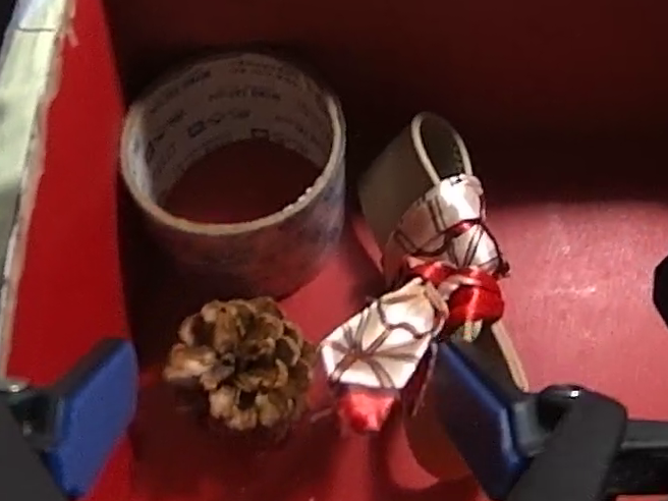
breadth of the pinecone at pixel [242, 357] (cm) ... 5.1
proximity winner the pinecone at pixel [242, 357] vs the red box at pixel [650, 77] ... pinecone
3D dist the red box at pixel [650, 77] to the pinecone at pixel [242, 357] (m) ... 0.208
